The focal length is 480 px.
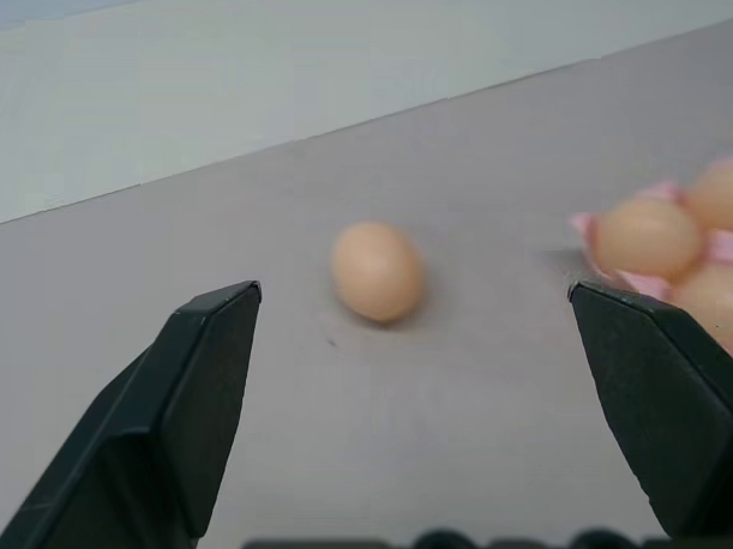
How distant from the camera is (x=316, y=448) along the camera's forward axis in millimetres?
163

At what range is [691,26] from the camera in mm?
375

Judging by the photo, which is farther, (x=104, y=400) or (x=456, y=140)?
(x=456, y=140)

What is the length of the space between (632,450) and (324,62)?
14.04 inches

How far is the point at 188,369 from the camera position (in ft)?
0.221

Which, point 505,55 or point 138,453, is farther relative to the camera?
point 505,55

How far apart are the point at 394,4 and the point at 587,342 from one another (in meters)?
0.434

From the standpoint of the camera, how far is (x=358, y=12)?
0.430 metres

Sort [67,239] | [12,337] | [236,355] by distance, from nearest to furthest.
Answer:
[236,355], [12,337], [67,239]

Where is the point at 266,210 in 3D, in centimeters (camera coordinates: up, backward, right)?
(3.4, -25.4, -5.3)

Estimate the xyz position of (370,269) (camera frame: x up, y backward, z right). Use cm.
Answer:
(0.2, -19.7, 0.1)

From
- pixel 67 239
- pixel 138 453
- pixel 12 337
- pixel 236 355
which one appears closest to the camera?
pixel 138 453

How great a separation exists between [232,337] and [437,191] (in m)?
0.191

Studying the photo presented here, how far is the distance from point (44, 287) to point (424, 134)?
0.728 ft

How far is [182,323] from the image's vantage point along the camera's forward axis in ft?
0.247

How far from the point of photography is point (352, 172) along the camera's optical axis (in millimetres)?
272

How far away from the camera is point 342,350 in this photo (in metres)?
0.194

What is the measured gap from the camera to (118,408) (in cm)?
6.3

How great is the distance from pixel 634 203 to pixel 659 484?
5.71 inches

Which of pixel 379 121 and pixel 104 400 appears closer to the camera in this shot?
pixel 104 400

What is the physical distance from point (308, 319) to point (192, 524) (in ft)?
0.450

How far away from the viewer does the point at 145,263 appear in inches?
9.09

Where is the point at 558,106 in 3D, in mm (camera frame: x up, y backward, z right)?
(112, -309, 127)
